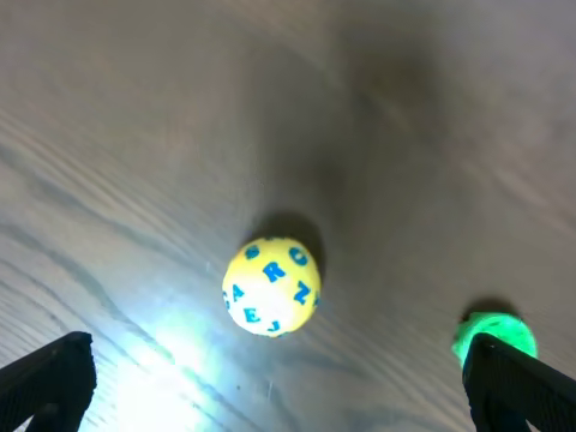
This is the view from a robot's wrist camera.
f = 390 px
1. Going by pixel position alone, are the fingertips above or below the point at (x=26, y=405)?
above
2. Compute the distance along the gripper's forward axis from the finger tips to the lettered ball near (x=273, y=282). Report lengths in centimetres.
12.6 cm
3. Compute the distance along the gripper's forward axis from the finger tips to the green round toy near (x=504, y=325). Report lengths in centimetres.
15.0 cm
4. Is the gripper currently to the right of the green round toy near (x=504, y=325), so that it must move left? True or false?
false
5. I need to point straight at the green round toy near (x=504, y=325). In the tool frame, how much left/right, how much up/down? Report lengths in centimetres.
right 17.0 cm, then down 12.5 cm
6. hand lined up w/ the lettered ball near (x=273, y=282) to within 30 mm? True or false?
false
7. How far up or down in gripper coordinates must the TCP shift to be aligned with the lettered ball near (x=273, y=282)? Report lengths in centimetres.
down 6.9 cm
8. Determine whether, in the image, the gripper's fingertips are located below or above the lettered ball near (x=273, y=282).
below
